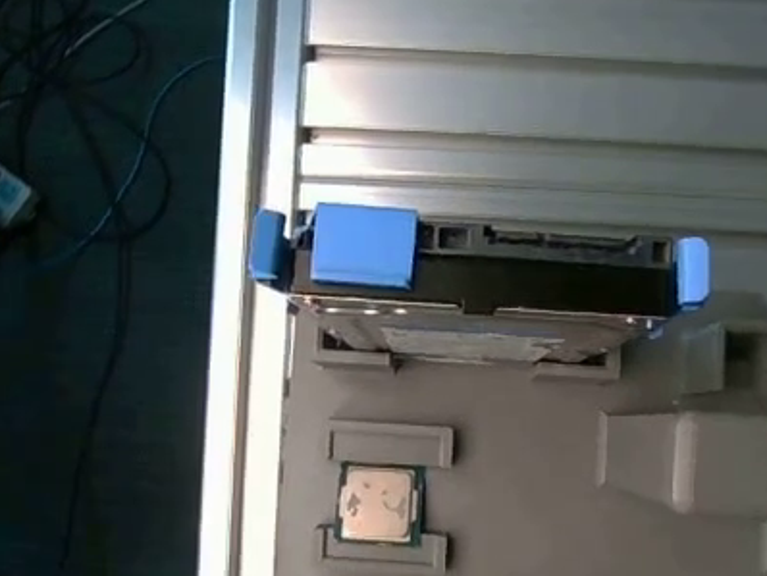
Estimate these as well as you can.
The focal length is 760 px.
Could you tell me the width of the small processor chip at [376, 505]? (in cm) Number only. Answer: 3.5
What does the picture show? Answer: A hard drive with blue plastic parts and a processor chip sit in a grey fixture on a grooved metal table, with cables on the dark floor to the left.
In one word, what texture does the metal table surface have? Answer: Grooved
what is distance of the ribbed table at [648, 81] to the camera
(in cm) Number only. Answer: 36.0
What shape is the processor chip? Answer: The processor chip is roughly square.
